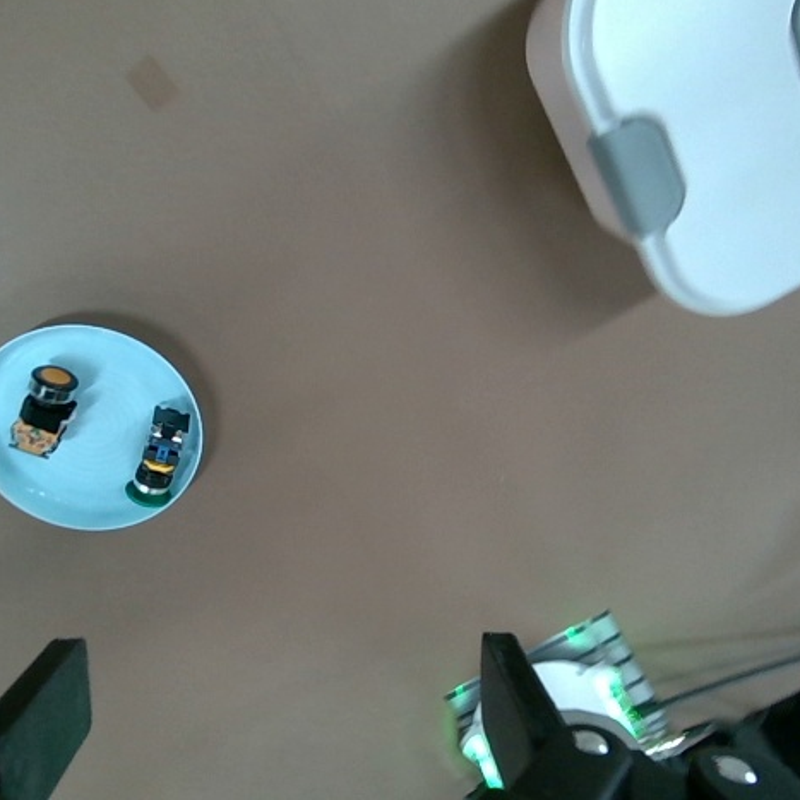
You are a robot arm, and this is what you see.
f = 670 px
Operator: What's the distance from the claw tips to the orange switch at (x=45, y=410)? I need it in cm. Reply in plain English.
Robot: Straight-line range from the fingertips to the orange switch at (x=45, y=410): 40.8cm.
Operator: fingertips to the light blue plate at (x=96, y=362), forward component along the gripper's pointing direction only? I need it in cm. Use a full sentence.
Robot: In the pointing direction, the distance still to close between the jaws and the light blue plate at (x=96, y=362) is 36.9cm.
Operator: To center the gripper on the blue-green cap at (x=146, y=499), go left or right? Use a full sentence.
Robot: In this image, the blue-green cap at (x=146, y=499) sits on the gripper's left.
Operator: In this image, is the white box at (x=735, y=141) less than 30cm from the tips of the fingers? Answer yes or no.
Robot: No.
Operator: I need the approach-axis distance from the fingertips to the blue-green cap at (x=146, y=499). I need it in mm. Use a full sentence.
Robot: Looking down the gripper's axis, the fingertips are behind the blue-green cap at (x=146, y=499) by 380mm.
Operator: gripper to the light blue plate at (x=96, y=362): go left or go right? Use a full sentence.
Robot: Relative to the gripper, the light blue plate at (x=96, y=362) is on the left.
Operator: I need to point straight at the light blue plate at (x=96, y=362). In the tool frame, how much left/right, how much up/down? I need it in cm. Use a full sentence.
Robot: Aligning the claw with the light blue plate at (x=96, y=362) in the end effector's frame takes 17.7cm left and 5.7cm up.
